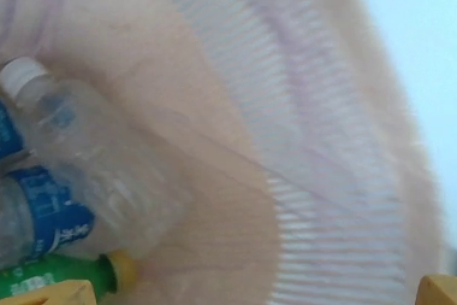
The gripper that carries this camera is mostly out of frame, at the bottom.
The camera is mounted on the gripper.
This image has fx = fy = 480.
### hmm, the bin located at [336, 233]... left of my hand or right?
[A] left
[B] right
B

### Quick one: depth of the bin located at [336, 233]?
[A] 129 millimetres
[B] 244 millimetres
B

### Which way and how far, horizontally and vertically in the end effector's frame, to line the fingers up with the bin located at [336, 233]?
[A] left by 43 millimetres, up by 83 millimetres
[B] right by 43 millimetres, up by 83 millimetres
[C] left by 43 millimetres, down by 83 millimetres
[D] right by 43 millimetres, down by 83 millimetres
D

